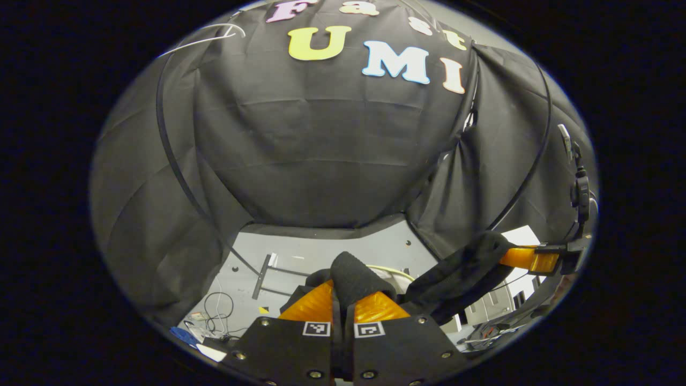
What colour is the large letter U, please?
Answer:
Yellow
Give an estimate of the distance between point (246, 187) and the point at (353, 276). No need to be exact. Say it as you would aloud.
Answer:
Ninety-seven centimetres
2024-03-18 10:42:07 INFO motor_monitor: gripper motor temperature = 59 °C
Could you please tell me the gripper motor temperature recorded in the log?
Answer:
59 °C
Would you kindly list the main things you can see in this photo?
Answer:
Decorative letters, dark fabric, gripper fingers, square markers, cables, a light-coloured surface
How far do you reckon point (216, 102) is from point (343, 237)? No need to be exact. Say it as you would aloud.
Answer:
One hundred seventeen centimetres
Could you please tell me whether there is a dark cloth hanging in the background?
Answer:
Yes, a dark cloth hangs across the background.
